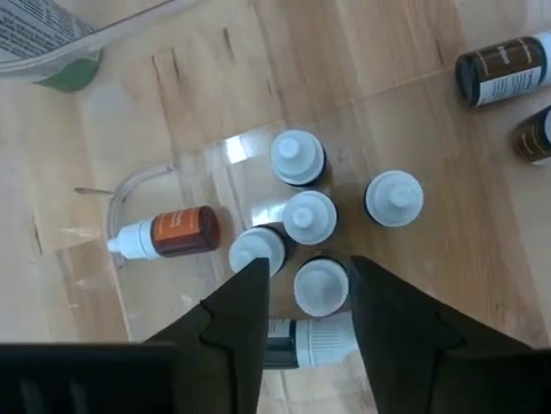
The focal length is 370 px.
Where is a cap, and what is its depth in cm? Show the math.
Location: (310, 211)
Opposite edges: (282, 217), (336, 217)
Size in the image = 336 − 282 = 54 px
Physical size ≈ 1.8 cm
Distance from the camera = focal length × physical size / size in the image = 370 × 1.8 / 54 = 12.3 cm
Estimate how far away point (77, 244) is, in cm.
18.2
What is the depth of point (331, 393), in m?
0.156
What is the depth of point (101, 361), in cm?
3.5
